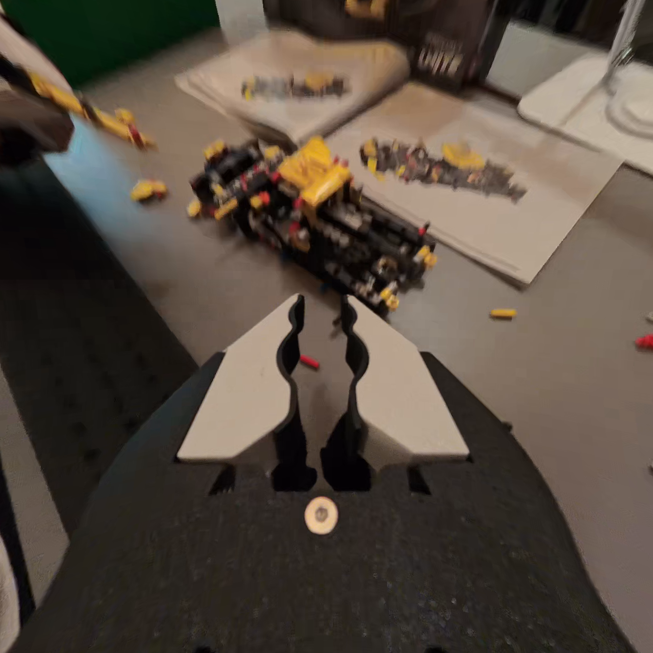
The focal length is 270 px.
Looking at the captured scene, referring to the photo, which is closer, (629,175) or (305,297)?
(305,297)

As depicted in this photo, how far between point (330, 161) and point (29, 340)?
0.255 metres

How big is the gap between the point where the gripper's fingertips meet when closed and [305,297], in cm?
8.0

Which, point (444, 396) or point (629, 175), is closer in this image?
point (444, 396)

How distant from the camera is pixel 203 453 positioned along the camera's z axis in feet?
0.210

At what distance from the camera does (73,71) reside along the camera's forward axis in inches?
15.26

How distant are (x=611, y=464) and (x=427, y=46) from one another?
1.475ft

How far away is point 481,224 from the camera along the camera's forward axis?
248 mm

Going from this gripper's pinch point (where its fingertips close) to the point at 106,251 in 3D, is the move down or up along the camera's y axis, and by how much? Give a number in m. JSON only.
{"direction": "up", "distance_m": 0.054}

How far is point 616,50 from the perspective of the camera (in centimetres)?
28.9

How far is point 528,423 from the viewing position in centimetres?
17.9

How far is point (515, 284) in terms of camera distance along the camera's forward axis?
0.222 m

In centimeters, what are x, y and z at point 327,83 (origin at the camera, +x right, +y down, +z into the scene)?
(0.1, -30.0, 33.8)

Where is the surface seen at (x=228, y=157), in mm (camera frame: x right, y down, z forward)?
(-97, -168, 272)

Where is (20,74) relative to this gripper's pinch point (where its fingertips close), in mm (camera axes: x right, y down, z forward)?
(-174, -129, 5)

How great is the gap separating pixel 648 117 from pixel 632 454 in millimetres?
345

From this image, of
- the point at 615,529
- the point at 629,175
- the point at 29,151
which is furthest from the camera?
the point at 629,175

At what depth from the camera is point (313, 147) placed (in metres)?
0.208

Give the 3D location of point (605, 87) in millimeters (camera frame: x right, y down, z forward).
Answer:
(322, -276, 317)

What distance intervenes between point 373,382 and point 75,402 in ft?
0.668

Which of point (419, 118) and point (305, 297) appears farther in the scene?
point (419, 118)

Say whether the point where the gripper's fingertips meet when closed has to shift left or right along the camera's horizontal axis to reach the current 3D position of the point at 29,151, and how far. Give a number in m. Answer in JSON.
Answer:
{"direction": "left", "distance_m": 0.223}

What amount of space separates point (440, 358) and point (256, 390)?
159 mm

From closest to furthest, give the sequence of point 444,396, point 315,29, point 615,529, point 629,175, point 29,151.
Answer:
point 444,396 < point 615,529 < point 29,151 < point 629,175 < point 315,29

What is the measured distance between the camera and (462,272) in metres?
0.229

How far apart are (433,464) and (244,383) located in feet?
0.181

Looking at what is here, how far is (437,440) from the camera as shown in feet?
0.218
